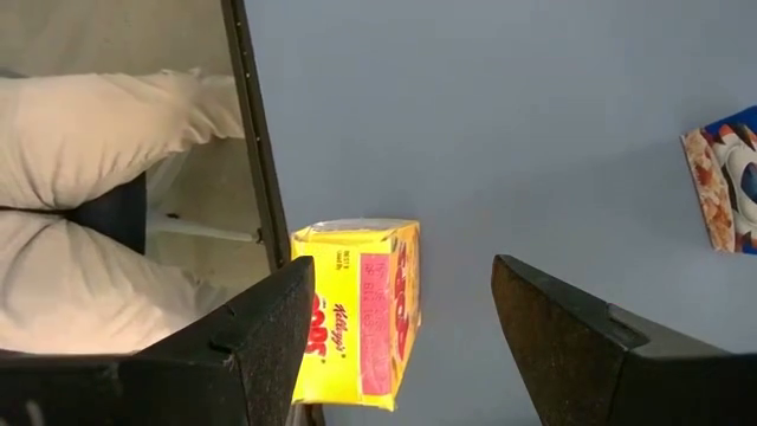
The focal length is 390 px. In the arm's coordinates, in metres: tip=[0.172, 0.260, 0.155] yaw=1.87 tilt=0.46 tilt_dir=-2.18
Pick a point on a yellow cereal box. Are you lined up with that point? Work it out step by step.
Yellow cereal box: pixel (361, 249)
Spot straight below the gripper: (458, 236)
Offset right in the image ~ -0.026 m
Offset up in the image ~ 0.003 m
Image right, in the arm's axes = (cos(yaw), sin(yaw)) = (cos(1.87), sin(1.87)) = (-0.295, 0.956)
Image up, in the arm's axes = (-sin(yaw), cos(yaw)) = (-0.956, -0.295)
Move = offset right * image right + offset up * image up = -0.026 * (-0.295, 0.956) + 0.003 * (-0.956, -0.295) = (0.005, -0.026) m
Target = tip + move = (0.172, 0.260) + (0.005, -0.026) = (0.177, 0.234) m
Length of the move = sqrt(0.005**2 + (-0.026)**2) = 0.026 m
Lined up (within 0.02 m)? 0.026 >= 0.02, so no
